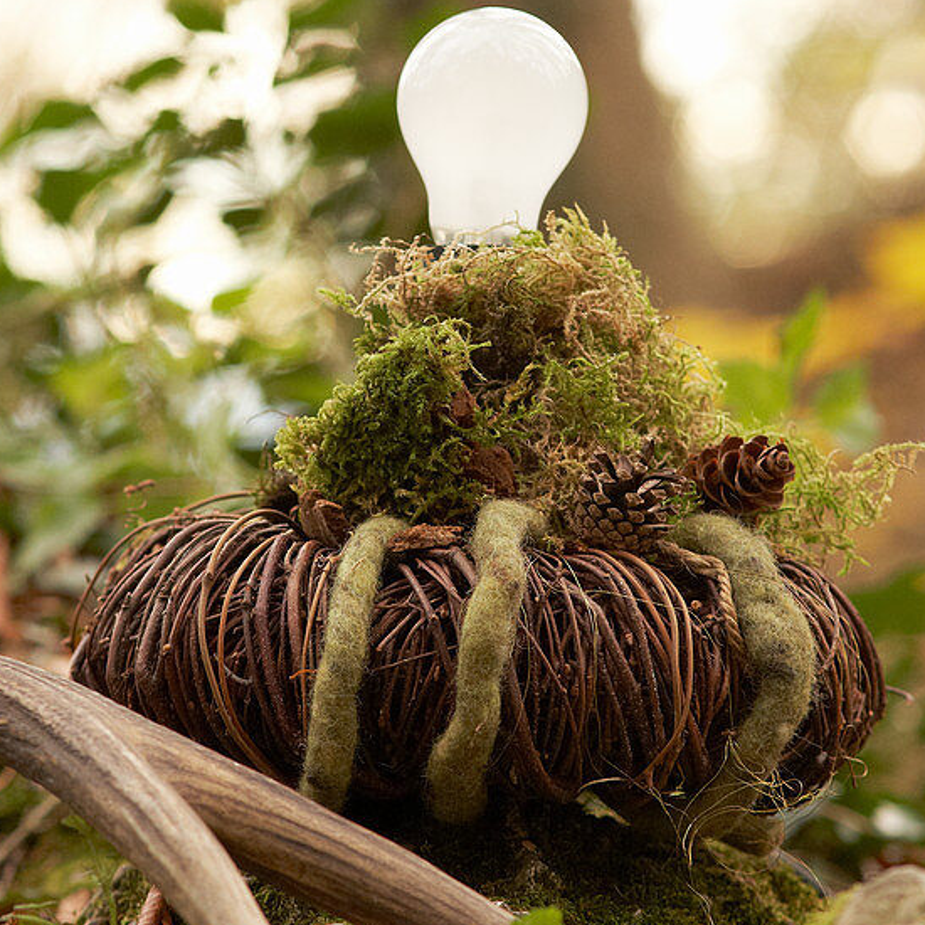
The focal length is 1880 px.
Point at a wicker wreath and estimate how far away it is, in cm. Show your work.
Position in the image: (490, 660)
Edges: (89, 628), (885, 698)
Size in pixels = sqrt((885 - 89)^2 + (698 - 628)^2) = 799 px
Actual size ≈ 24.9 cm
Distance = focal length * actual size / size in pixels = 1880 * 24.9 / 799 = 58.6 cm
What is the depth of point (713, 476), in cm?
63.7
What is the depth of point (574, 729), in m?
0.570
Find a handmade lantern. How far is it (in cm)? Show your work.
Position in the image: (510, 527)
Edges: (414, 54), (562, 801)
Size in pixels = sqrt((562 - 414)^2 + (801 - 54)^2) = 762 px
Actual size ≈ 24.9 cm
Distance = focal length * actual size / size in pixels = 1880 * 24.9 / 762 = 61.4 cm
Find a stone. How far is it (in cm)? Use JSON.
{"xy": [890, 917], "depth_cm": 48.2}
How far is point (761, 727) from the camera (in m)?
0.585
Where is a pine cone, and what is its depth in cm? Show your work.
Position in the image: (624, 500)
Edges: (592, 545), (653, 439)
Size in pixels = sqrt((653 - 592)^2 + (545 - 439)^2) = 122 px
Actual size ≈ 4.0 cm
Distance = focal length * actual size / size in pixels = 1880 * 4.0 / 122 = 61.6 cm
